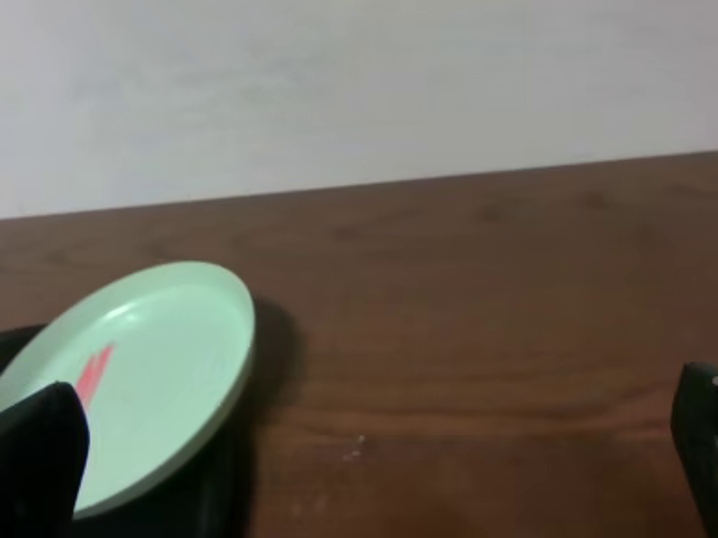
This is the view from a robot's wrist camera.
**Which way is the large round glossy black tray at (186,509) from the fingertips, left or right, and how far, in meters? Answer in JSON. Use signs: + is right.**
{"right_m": -0.091}

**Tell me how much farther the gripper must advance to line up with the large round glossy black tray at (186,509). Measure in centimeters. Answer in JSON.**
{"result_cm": 13.8}

